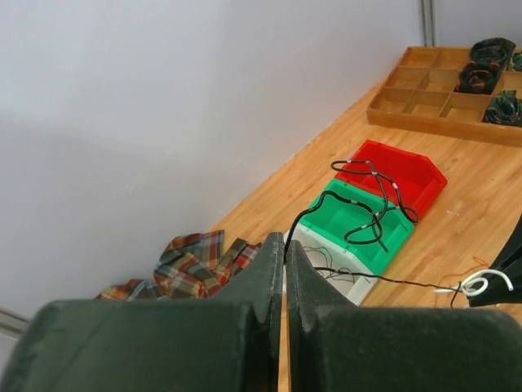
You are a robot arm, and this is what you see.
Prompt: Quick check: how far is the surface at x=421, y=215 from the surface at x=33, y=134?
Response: ~68.1 cm

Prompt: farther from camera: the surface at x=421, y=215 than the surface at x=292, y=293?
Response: Yes

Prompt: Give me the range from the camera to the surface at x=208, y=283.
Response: ~74.7 cm

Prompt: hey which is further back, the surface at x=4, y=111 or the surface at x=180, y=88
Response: The surface at x=180, y=88

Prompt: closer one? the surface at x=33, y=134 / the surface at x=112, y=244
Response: The surface at x=33, y=134

